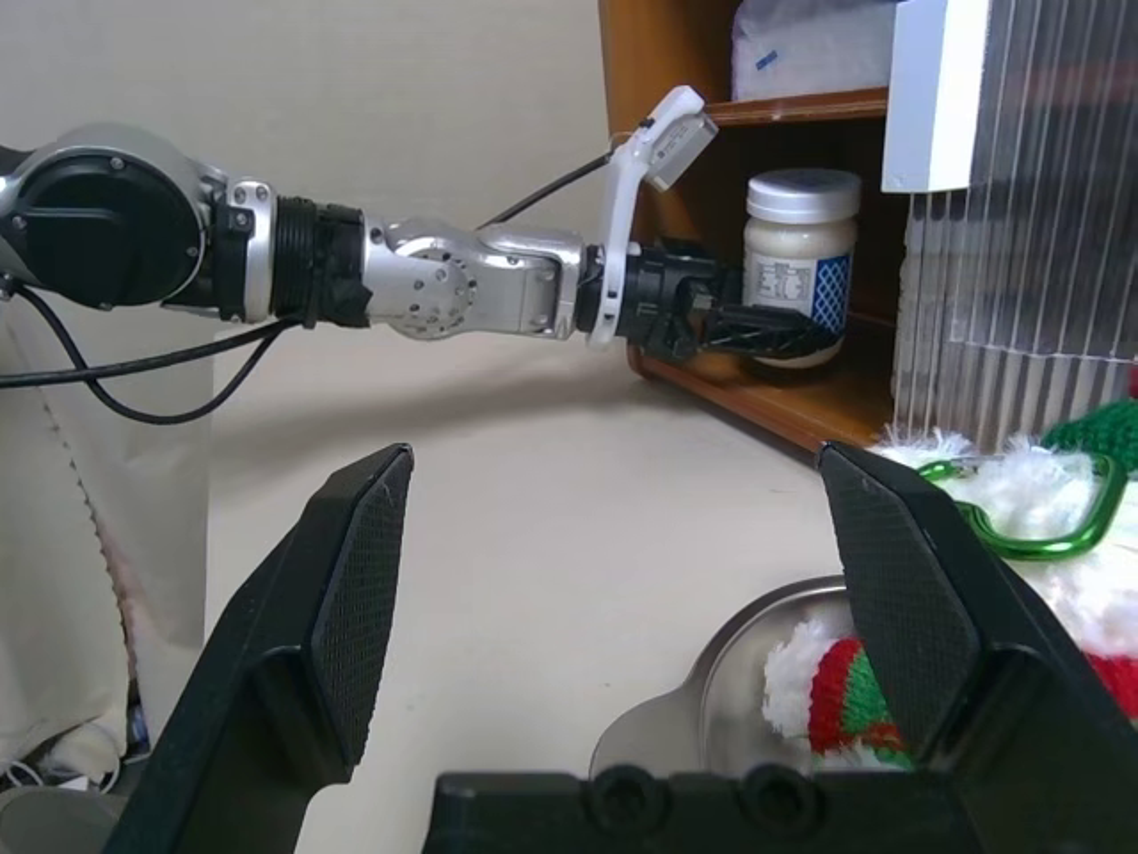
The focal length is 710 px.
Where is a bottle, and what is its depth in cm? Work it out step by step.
Pixel: (801, 239)
Edge pixels: (745, 264), (850, 271)
Apparent size = √((850 − 745)² + (271 − 264)²) = 105 px
Actual size ≈ 5.3 cm
Distance from the camera = focal length × actual size / apparent size = 710 × 5.3 / 105 = 35.8 cm
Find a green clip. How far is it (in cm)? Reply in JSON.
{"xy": [1089, 534], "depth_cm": 13.5}
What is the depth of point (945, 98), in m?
0.222
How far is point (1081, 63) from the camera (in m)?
0.201
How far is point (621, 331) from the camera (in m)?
0.373
